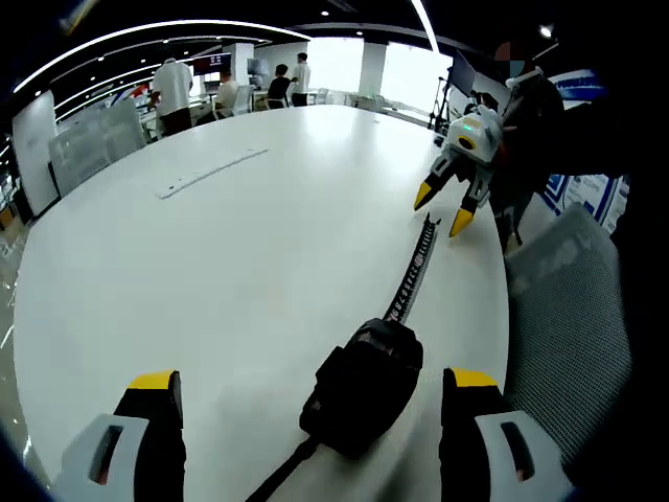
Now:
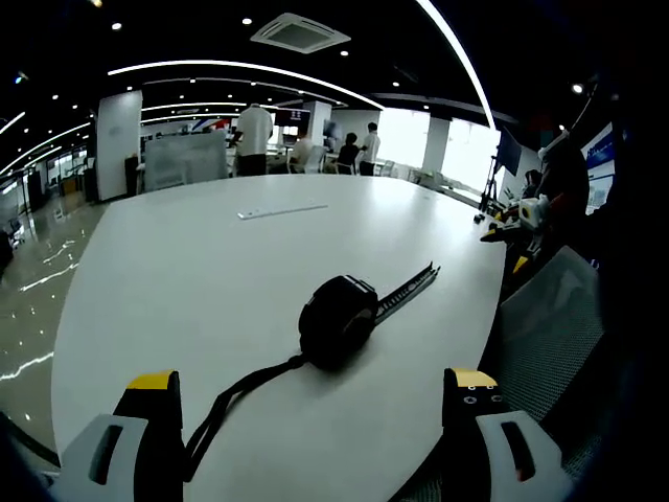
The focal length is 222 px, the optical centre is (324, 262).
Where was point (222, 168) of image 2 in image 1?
[142, 138]
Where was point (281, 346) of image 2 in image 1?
[267, 431]
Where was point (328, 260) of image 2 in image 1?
[285, 242]
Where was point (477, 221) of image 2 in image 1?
[438, 143]
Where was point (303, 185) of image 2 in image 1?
[234, 131]
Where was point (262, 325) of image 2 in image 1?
[226, 403]
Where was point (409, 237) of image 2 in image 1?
[380, 177]
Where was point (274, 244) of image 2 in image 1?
[201, 233]
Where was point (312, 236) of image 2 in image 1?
[252, 204]
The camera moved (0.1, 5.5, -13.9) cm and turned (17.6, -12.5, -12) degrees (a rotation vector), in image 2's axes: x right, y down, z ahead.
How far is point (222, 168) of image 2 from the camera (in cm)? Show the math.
Match in image 1: (142, 138)
Lens distortion: too large to triangulate
Depth ≈ 115.9 cm
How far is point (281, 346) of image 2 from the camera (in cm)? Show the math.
Match in image 1: (267, 431)
Lens distortion: too large to triangulate
Depth ≈ 23.0 cm
